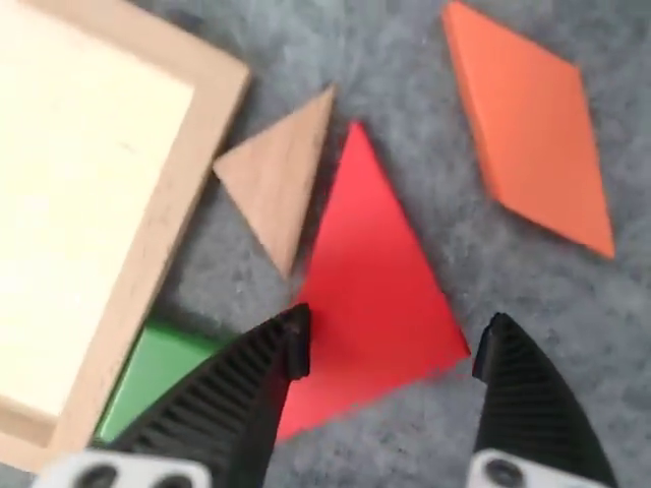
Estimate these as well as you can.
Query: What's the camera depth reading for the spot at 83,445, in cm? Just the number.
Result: 12.5
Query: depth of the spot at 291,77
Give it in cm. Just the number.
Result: 11.4
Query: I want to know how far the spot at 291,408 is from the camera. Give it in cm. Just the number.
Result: 13.1
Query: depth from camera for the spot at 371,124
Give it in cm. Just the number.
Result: 11.7
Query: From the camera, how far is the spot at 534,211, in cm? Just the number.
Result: 11.5
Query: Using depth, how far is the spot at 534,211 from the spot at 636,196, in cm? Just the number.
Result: 3.2
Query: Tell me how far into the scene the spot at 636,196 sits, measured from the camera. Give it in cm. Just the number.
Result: 12.3
